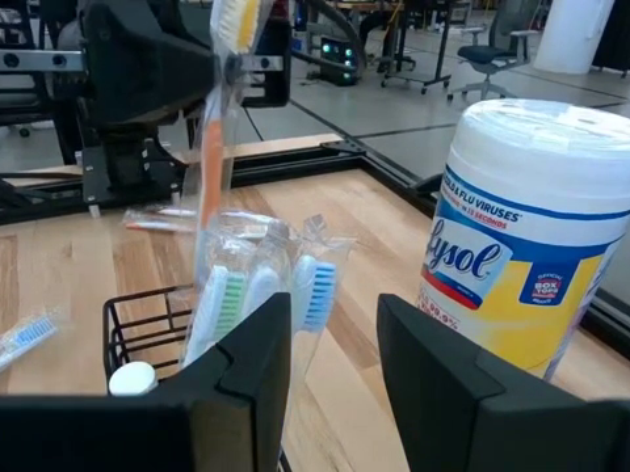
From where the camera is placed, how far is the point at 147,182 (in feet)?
1.902

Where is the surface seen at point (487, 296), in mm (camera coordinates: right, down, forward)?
(103, 37, 261)

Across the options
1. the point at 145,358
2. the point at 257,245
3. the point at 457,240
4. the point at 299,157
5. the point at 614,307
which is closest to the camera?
the point at 257,245

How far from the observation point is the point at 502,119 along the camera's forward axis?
0.804 ft

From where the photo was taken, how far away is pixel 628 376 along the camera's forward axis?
0.371m

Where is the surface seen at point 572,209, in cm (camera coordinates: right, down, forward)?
(13.0, -1.4, 22.2)

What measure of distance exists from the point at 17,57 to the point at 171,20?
0.260ft

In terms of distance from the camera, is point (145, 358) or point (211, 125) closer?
point (211, 125)

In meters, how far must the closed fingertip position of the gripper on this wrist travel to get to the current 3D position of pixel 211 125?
0.111

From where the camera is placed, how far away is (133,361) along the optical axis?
13.84 inches

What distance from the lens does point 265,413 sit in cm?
6.8

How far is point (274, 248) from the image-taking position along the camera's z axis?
0.157 meters

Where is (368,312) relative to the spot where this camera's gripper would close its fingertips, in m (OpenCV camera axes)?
(0.047, 0.056, 0.312)

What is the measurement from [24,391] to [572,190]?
1.295 feet

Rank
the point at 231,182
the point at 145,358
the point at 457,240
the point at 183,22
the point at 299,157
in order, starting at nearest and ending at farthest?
the point at 183,22 < the point at 457,240 < the point at 145,358 < the point at 231,182 < the point at 299,157

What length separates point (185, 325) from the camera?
389 millimetres

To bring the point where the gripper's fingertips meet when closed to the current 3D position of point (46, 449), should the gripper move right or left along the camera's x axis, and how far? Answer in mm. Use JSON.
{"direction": "left", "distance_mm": 28}

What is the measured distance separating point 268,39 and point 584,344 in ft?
1.247

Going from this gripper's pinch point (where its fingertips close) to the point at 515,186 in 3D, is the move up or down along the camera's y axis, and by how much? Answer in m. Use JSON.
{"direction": "up", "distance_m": 0.045}

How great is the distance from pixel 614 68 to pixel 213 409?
23.218ft

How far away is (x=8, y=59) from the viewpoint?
0.615ft

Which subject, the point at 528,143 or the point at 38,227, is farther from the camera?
the point at 38,227

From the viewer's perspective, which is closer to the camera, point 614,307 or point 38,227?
point 614,307

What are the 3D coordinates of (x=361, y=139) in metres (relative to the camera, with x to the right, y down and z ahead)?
(0.366, -0.768, 3.425)

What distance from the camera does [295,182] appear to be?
670 mm

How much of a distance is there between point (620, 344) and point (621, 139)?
252 mm

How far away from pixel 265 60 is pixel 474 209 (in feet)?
0.527
